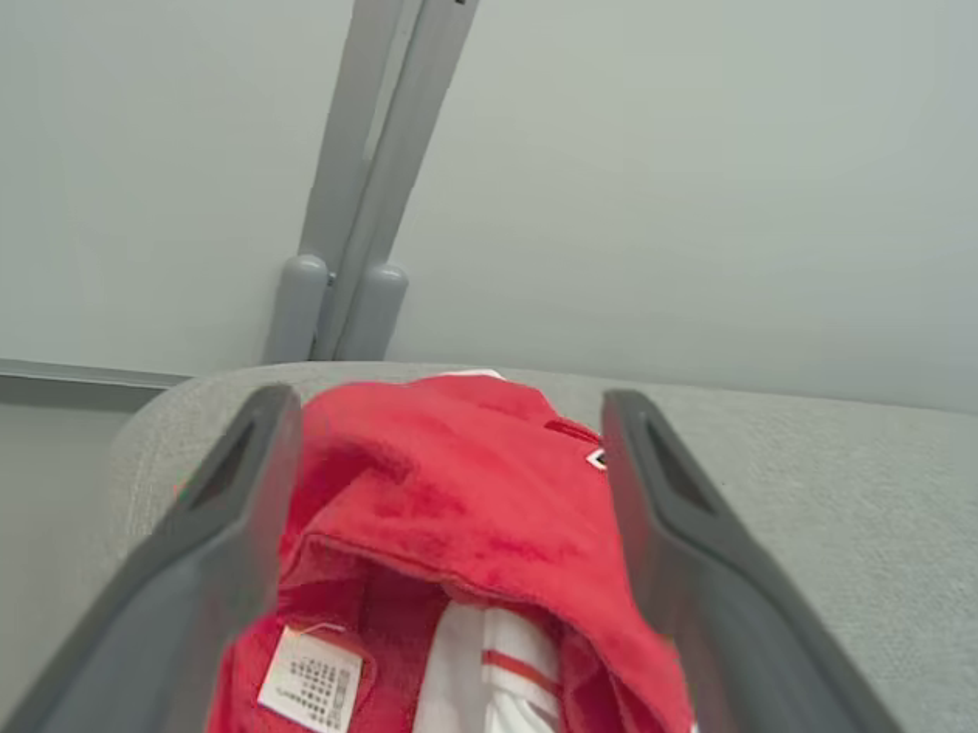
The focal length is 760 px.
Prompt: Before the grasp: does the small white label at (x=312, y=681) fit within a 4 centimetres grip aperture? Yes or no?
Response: Yes.

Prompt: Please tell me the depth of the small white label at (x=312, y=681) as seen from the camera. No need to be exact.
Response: I'd say 8 inches.

